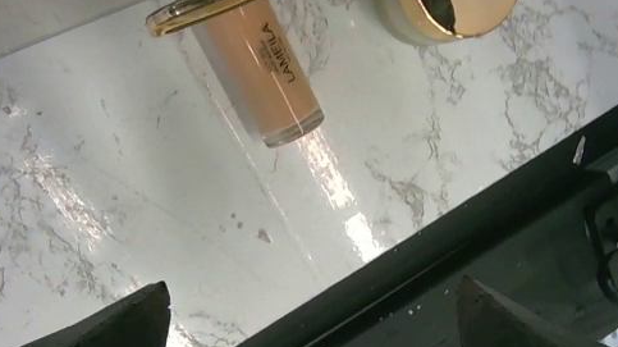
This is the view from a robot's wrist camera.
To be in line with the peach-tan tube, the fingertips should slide 2.7 centimetres to the left.
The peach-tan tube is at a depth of 21.5 centimetres.
